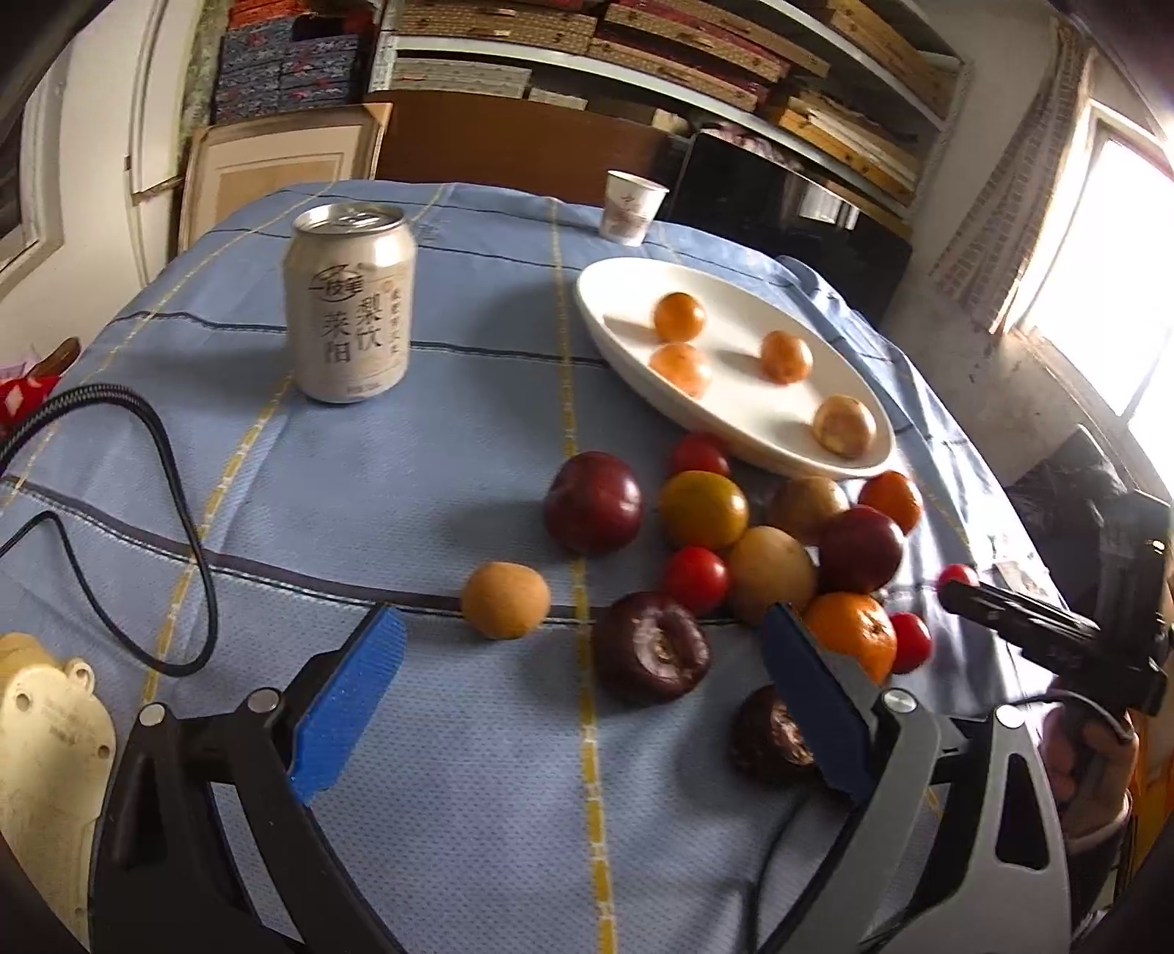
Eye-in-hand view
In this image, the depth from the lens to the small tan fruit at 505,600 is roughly 5 inches.
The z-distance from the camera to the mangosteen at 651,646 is 6 inches.
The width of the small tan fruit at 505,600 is 1 inch.
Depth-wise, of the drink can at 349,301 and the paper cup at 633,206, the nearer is the drink can.
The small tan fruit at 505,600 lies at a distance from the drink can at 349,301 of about 5 inches.
